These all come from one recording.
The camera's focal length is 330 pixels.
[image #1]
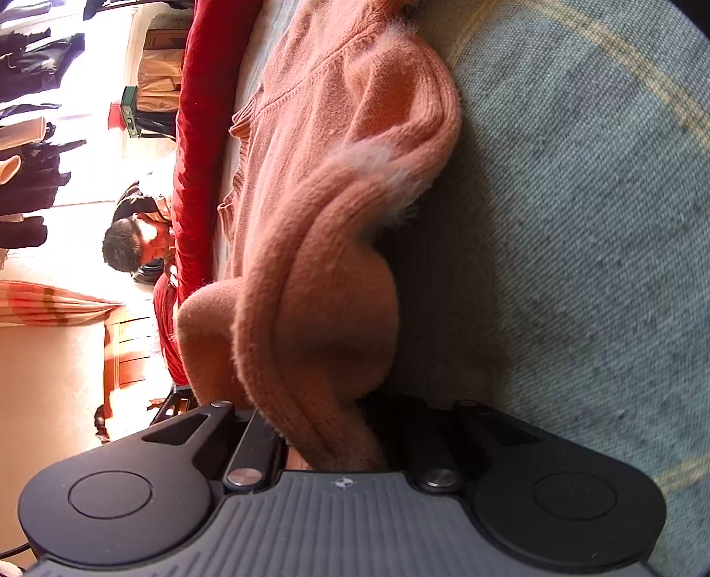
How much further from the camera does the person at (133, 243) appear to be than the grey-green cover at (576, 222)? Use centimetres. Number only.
85.4

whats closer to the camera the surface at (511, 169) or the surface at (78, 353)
surface at (511, 169)

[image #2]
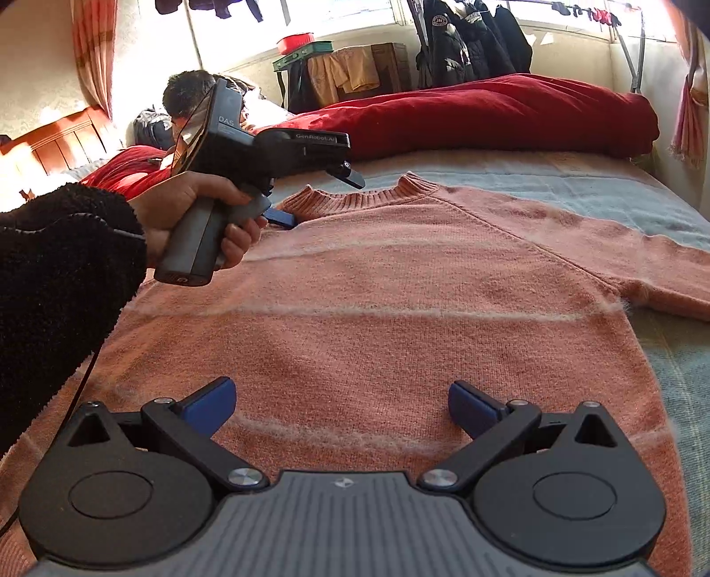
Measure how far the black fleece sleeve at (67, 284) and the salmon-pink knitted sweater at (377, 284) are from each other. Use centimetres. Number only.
20.5

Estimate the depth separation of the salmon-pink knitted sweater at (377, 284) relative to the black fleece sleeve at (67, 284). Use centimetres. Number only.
9.9

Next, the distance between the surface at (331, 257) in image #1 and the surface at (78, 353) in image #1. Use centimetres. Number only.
205.5

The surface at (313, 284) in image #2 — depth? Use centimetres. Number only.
25.6

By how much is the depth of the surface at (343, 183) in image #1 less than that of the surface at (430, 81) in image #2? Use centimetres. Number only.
140.7

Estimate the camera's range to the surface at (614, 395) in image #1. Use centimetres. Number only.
7.3

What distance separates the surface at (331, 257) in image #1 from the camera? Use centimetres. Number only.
7.1

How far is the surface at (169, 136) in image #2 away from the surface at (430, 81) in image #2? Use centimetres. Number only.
156.2

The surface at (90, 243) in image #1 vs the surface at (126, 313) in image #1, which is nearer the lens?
surface at (126, 313) in image #1

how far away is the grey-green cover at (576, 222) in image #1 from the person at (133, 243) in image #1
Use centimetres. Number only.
117.3

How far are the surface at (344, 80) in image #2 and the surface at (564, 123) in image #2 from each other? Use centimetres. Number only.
135.4

